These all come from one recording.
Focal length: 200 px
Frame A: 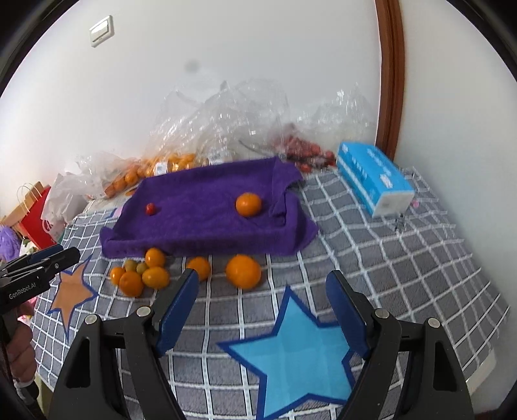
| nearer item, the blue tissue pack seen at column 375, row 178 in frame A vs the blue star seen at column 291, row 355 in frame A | blue star |
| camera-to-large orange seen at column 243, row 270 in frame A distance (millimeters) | 224 |
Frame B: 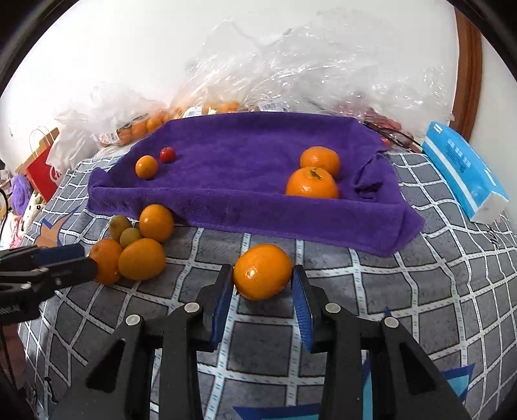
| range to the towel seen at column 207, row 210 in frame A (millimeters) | 352 |
